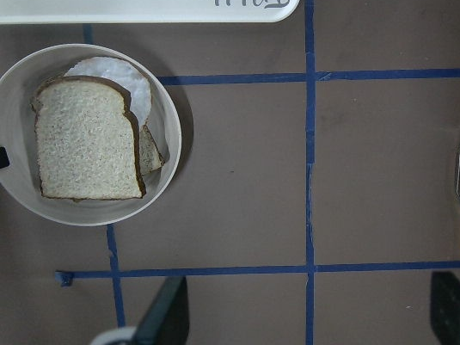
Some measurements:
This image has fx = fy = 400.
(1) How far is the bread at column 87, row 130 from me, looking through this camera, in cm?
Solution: 41.8 centimeters
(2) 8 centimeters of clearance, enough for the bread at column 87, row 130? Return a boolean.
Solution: false
